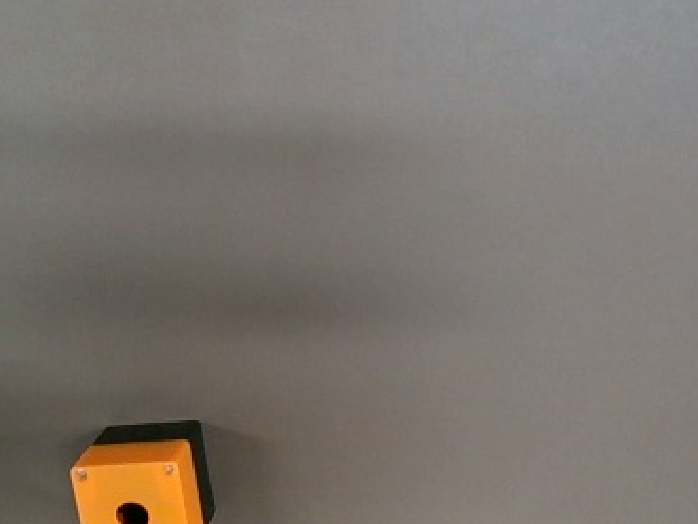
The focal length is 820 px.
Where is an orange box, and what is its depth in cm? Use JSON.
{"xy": [138, 482], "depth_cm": 54.3}
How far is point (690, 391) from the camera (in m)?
0.587
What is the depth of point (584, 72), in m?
0.523
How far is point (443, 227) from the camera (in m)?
0.553
